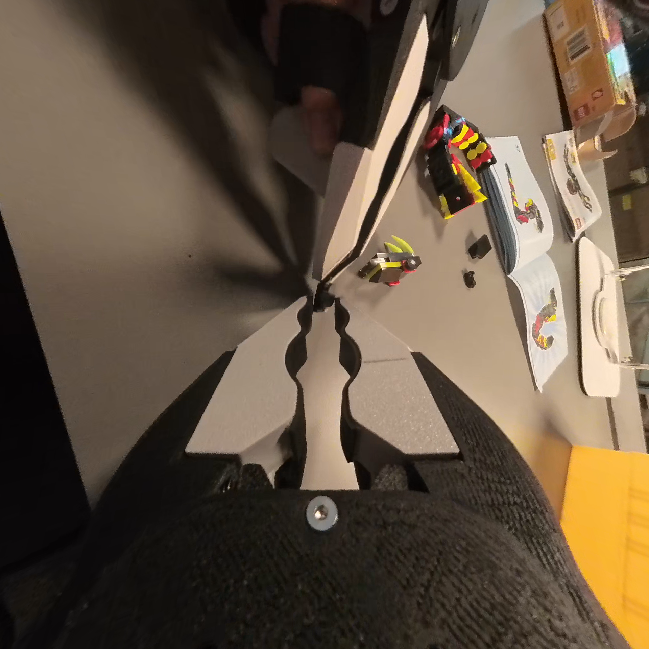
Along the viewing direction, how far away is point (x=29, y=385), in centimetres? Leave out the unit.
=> 9.6
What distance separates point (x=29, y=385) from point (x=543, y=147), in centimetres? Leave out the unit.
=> 51.4
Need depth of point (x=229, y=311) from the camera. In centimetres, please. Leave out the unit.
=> 13.3
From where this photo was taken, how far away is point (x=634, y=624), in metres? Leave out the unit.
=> 0.224
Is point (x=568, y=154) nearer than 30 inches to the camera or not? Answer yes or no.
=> yes
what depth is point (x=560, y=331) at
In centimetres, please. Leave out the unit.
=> 32.7
